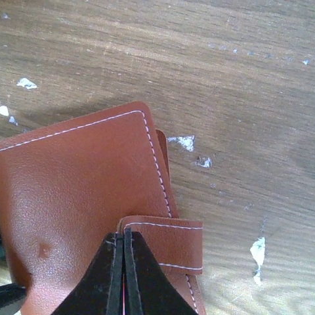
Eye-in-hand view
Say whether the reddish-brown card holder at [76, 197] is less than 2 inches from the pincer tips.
yes
